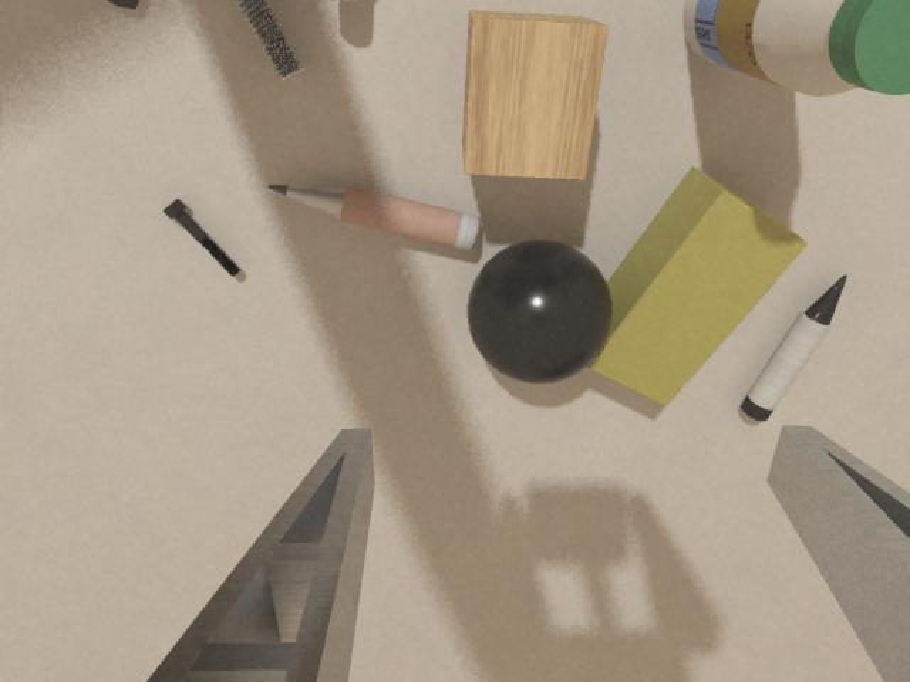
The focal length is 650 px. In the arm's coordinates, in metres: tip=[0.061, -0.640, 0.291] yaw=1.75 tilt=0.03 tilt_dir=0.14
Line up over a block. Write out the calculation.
Block: pixel (531, 94)
Going straight down, the gripper lands at: (494, 144)
Gap right in the image ≈ 0.009 m
Gap up in the image ≈ 0.030 m
Image right, in the arm's axes = (cos(yaw), sin(yaw)) = (cos(1.75), sin(1.75)) = (-0.178, 0.984)
Image up, in the arm's axes = (-sin(yaw), cos(yaw)) = (-0.984, -0.178)
Move = gap right × image right + gap up × image up = 0.009 × (-0.178, 0.984) + 0.030 × (-0.984, -0.178) = (-0.031, 0.004) m
Goal = tip + move = (0.061, -0.640) + (-0.031, 0.004) = (0.030, -0.636) m
Length of the move = √((-0.031)² + 0.004²) = 0.031 m
Lined up before moving (within 0.02 m)? 0.031 ≥ 0.02, so no
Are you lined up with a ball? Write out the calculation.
Ball: pixel (539, 311)
Going straight down, the gripper lands at: (494, 144)
Gap right in the image ≈ 0.017 m
Gap up in the image ≈ -0.054 m
Image right, in the arm's axes = (cos(yaw), sin(yaw)) = (cos(1.75), sin(1.75)) = (-0.178, 0.984)
Image up, in the arm's axes = (-sin(yaw), cos(yaw)) = (-0.984, -0.178)
Move = gap right × image right + gap up × image up = 0.017 × (-0.178, 0.984) + (-0.054) × (-0.984, -0.178) = (0.050, 0.026) m
Goal = tip + move = (0.061, -0.640) + (0.050, 0.026) = (0.111, -0.614) m
Length of the move = √(0.050² + 0.026²) = 0.056 m
Lined up (within 0.02 m)? 0.056 ≥ 0.02, so no
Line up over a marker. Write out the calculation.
Marker: pixel (388, 213)
Going straight down, the gripper lands at: (494, 144)
Gap right in the image ≈ -0.048 m
Gap up in the image ≈ -0.028 m
Image right, in the arm's axes = (cos(yaw), sin(yaw)) = (cos(1.75), sin(1.75)) = (-0.178, 0.984)
Image up, in the arm's axes = (-sin(yaw), cos(yaw)) = (-0.984, -0.178)
Move = gap right × image right + gap up × image up = -0.048 × (-0.178, 0.984) + (-0.028) × (-0.984, -0.178) = (0.036, -0.042) m
Goal = tip + move = (0.061, -0.640) + (0.036, -0.042) = (0.097, -0.682) m
Length of the move = √(0.036² + (-0.042)²) = 0.055 m
Lined up before moving (within 0.02 m)? 0.055 ≥ 0.02, so no
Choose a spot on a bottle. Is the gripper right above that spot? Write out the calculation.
Bottle: pixel (806, 41)
Going straight down, the gripper lands at: (494, 144)
Gap right in the image ≈ 0.082 m
Gap up in the image ≈ 0.050 m
Image right, in the arm's axes = (cos(yaw), sin(yaw)) = (cos(1.75), sin(1.75)) = (-0.178, 0.984)
Image up, in the arm's axes = (-sin(yaw), cos(yaw)) = (-0.984, -0.178)
Move = gap right × image right + gap up × image up = 0.082 × (-0.178, 0.984) + 0.050 × (-0.984, -0.178) = (-0.064, 0.072) m
Goal = tip + move = (0.061, -0.640) + (-0.064, 0.072) = (-0.003, -0.568) m
Length of the move = √((-0.064)² + 0.072²) = 0.096 m
Lined up (within 0.02 m)? 0.096 ≥ 0.02, so no
